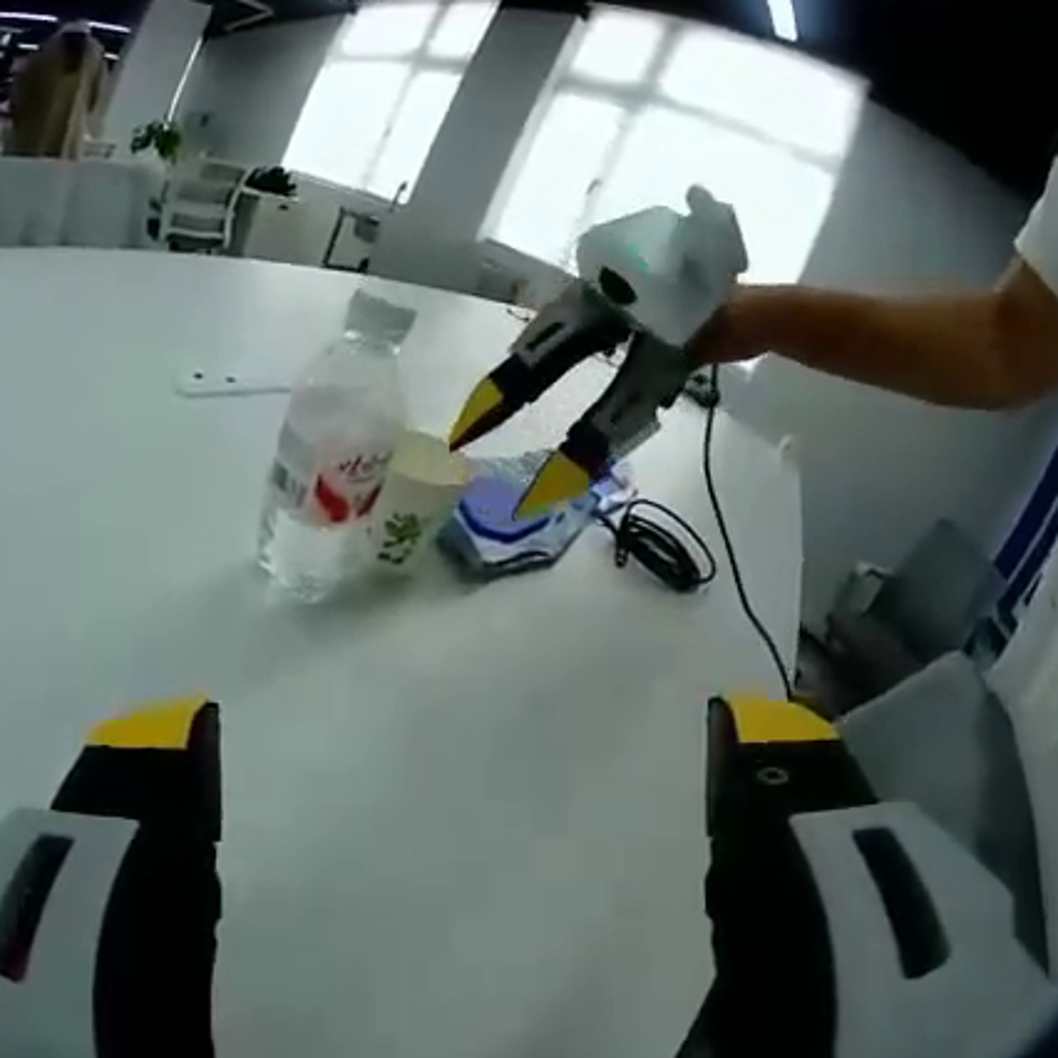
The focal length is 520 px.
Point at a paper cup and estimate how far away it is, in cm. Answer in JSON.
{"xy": [425, 480], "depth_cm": 30.4}
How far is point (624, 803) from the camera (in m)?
0.242
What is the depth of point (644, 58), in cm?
213.1
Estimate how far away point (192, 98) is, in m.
4.195
